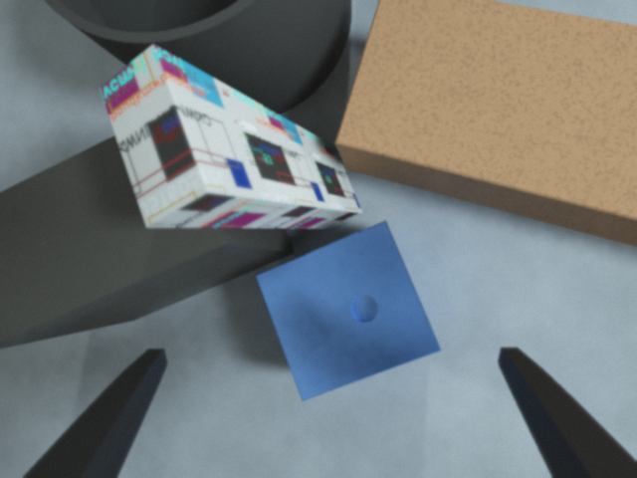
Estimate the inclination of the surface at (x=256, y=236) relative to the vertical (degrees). 0
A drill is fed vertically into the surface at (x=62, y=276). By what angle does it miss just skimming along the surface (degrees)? 90
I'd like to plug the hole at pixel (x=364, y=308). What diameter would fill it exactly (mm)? 11
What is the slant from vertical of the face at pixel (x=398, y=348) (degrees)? 90
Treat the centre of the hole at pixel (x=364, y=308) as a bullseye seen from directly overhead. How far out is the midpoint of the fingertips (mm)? 8
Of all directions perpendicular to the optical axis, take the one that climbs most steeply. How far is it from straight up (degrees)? 79
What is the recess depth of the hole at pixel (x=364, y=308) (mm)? 5
